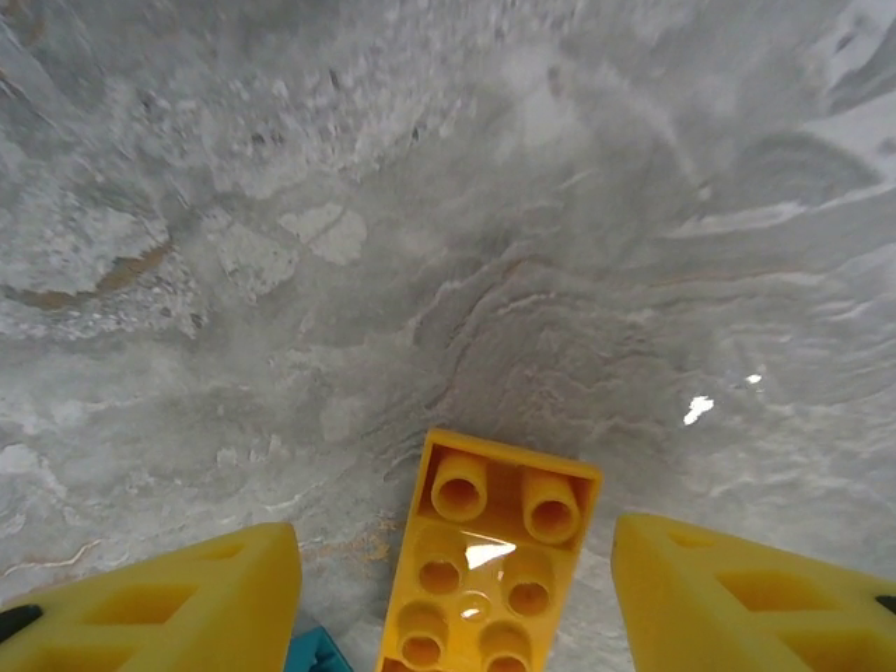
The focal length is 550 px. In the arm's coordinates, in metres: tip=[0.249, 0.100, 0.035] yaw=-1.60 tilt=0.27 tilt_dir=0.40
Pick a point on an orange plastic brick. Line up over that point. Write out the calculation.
Orange plastic brick: pixel (499, 517)
Where the gripper would land: (458, 530)
Offset right in the image ≈ 0.007 m
Offset up in the image ≈ 0.002 m
Image right, in the arm's axes = (cos(yaw), sin(yaw)) = (cos(-1.60), sin(-1.60)) = (-0.029, -1.000)
Image up, in the arm's axes = (-sin(yaw), cos(yaw)) = (1.000, -0.029)
Move = offset right * image right + offset up * image up = 0.007 * (-0.029, -1.000) + 0.002 * (1.000, -0.029) = (0.002, -0.007) m
Goal = tip + move = (0.249, 0.100) + (0.002, -0.007) = (0.251, 0.093) m
Distance to move = sqrt(0.002^2 + (-0.007)^2) = 0.007 m
Lined up before moving (within 0.02 m)? 0.007 < 0.02, so yes
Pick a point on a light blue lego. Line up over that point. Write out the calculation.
Light blue lego: pixel (315, 651)
Where the gripper would land: (458, 530)
Offset right in the image ≈ -0.035 m
Offset up in the image ≈ -0.042 m
Image right, in the arm's axes = (cos(yaw), sin(yaw)) = (cos(-1.60), sin(-1.60)) = (-0.029, -1.000)
Image up, in the arm's axes = (-sin(yaw), cos(yaw)) = (1.000, -0.029)
Move = offset right * image right + offset up * image up = -0.035 * (-0.029, -1.000) + (-0.042) * (1.000, -0.029) = (-0.041, 0.036) m
Goal = tip + move = (0.249, 0.100) + (-0.041, 0.036) = (0.208, 0.136) m
Distance to move = sqrt((-0.041)^2 + 0.036^2) = 0.055 m
Lined up before moving (within 0.02 m)? 0.055 >= 0.02, so no
